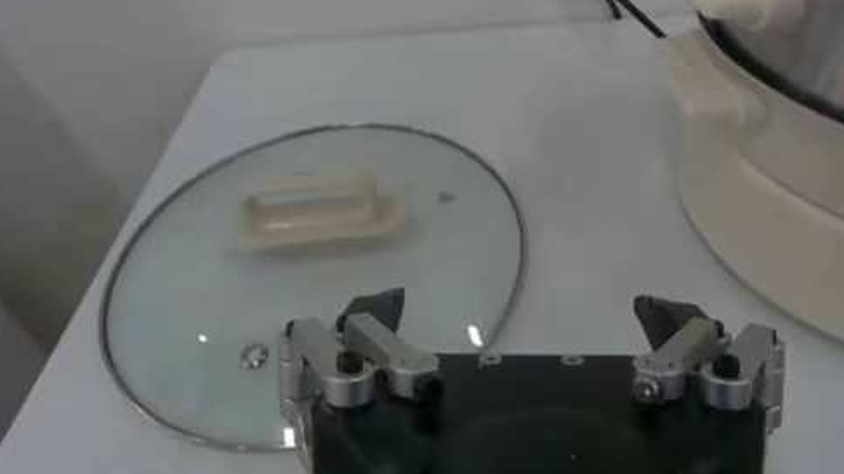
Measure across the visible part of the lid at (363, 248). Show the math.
True size ≈ 28.5 cm
Edge pixels: (114, 374), (500, 180)
Size in pixels = √((500 − 114)² + (374 − 180)²) = 432 px
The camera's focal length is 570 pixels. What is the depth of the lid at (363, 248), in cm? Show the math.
Depth = focal length × true size ÷ size in pixels = 570 × 28.5 ÷ 432 = 37.6 cm
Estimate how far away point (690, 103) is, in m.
0.32
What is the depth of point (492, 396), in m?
0.14
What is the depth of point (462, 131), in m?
0.52
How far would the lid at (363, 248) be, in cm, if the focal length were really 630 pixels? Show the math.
Depth = focal length × true size ÷ size in pixels = 630 × 28.5 ÷ 432 = 41.6 cm
